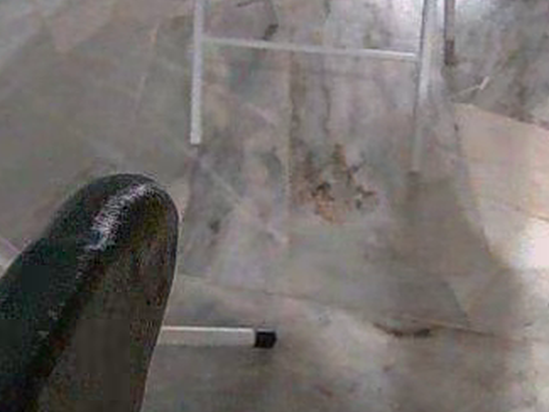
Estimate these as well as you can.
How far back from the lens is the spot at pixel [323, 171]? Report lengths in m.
1.133 metres.
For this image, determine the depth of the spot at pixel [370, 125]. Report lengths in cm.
119.3 centimetres.
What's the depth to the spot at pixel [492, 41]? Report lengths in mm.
1325 millimetres.
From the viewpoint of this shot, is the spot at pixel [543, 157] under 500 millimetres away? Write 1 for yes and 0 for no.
0
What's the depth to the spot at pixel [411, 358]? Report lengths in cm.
87.9 centimetres.
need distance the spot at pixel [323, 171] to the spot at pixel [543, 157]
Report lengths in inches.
14.4 inches.
